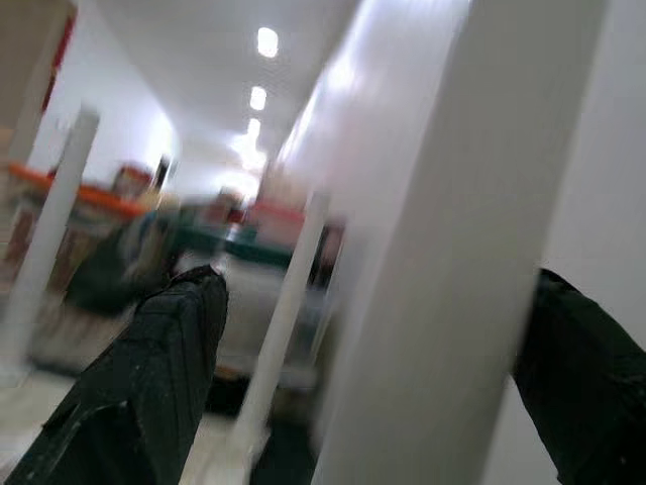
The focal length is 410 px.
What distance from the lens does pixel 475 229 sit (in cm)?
7.8

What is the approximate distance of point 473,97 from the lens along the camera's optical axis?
0.265 ft

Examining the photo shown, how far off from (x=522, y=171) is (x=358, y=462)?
0.063 metres

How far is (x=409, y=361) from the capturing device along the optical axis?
0.246 ft

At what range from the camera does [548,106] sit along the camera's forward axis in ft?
0.267

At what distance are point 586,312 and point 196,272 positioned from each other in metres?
0.083

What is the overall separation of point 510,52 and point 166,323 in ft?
0.278

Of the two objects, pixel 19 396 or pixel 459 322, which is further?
pixel 19 396

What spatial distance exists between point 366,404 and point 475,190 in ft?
0.148

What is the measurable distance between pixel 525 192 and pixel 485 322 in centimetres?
2.6

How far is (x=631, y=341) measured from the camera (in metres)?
0.069

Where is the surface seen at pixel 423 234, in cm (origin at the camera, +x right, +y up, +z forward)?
(1.9, 0.1, 7.7)

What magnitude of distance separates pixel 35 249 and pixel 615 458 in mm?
651

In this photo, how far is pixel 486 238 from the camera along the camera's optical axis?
78mm

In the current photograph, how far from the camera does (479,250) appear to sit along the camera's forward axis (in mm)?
78

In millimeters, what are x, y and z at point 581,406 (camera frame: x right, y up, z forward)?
(44, -28, 69)

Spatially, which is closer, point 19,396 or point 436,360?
point 436,360

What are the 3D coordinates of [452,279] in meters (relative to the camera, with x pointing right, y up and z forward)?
(0.025, -0.008, 0.077)

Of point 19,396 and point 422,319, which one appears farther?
point 19,396

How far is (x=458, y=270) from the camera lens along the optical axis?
0.077 m

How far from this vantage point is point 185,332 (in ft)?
0.251
